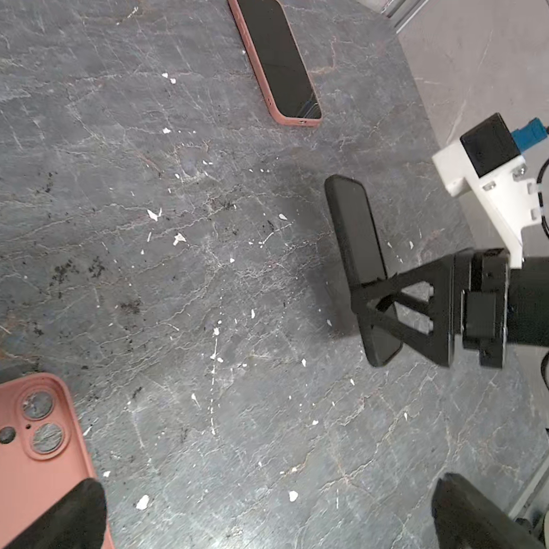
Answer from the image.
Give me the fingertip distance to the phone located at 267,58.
408 mm
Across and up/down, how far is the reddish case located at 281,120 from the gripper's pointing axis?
right by 11 mm, up by 80 mm
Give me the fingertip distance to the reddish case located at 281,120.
359 mm
